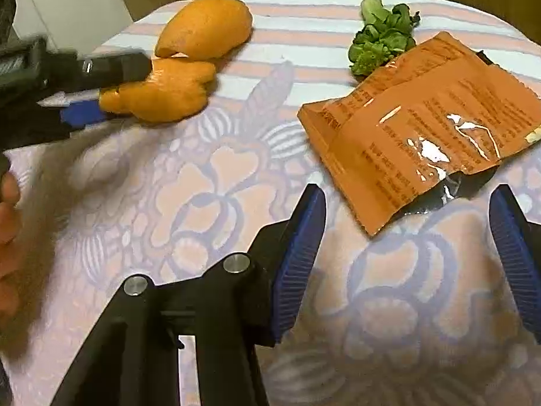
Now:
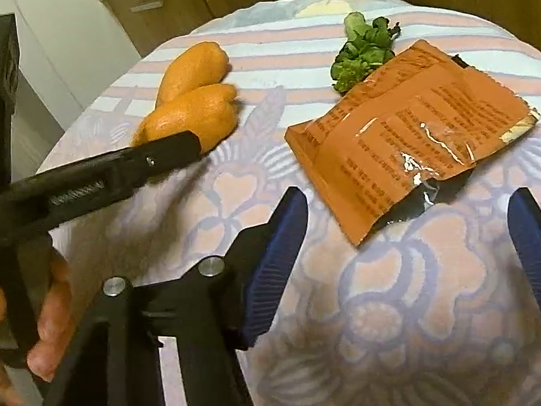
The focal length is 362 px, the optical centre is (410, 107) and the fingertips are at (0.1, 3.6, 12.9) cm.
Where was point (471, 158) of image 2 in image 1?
[497, 155]
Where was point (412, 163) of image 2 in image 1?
[439, 154]
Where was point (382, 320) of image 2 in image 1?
[394, 316]
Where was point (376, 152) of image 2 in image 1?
[402, 139]
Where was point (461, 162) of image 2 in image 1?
[487, 158]
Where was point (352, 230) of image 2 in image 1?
[369, 220]
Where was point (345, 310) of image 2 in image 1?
[354, 304]
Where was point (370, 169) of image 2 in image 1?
[395, 157]
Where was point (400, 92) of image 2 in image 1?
[425, 81]
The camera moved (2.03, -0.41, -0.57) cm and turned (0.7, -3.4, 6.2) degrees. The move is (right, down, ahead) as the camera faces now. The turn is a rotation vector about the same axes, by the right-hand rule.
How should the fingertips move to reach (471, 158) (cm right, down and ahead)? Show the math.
In image 1: (497, 155)
Lens distortion: small
Corrected for the turn = (497, 155) rotated by (-0.7, 3.4, -6.2) degrees = (525, 149)
Shift in x = 525 - 471 = 54 px
Pixels from centre = 525 - 410 = 115 px
Depth = (focal length × move right - pixels from centre × move ahead) / shift = (362 × 2.03 - 115 × (-0.57)) / 54 = (734.86 - (-65.55)) / 54 = 800.41 / 54 = 14.8 cm
Right of the camera = (x - centre x) × depth / focal length = (471 - 410) × 14.8 / 362 = 2.5 cm
Down from the camera = (y - centre y) × depth / focal length = (158 - 107) × 14.8 / 362 = 2.1 cm
From the fingertips = (right, down, depth) - fingertips = (2.5, 2.1, 14.8) - (0.1, 3.6, 12.9) = (2.4, -1.5, 1.9) cm
If I closed now, would that point be between the fingertips? no
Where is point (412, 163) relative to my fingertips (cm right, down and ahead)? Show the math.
In image 1: (439, 154)
Lens distortion: small
Corrected for the turn = (439, 154) rotated by (-0.7, 3.4, -6.2) degrees = (466, 154)
Shift in x = 466 - 412 = 54 px
Pixels from centre = 466 - 410 = 56 px
Depth = (focal length × move right - pixels from centre × move ahead) / shift = (362 × 2.03 - 56 × (-0.57)) / 54 = (734.86 - (-31.92)) / 54 = 766.78 / 54 = 14.2 cm
Right of the camera = (x - centre x) × depth / focal length = (412 - 410) × 14.2 / 362 = 0.1 cm
Down from the camera = (y - centre y) × depth / focal length = (163 - 107) × 14.2 / 362 = 2.2 cm
From the fingertips = (right, down, depth) - fingertips = (0.1, 2.2, 14.2) - (0.1, 3.6, 12.9) = (0.0, -1.4, 1.3) cm
If I closed now, would that point be between the fingertips? no
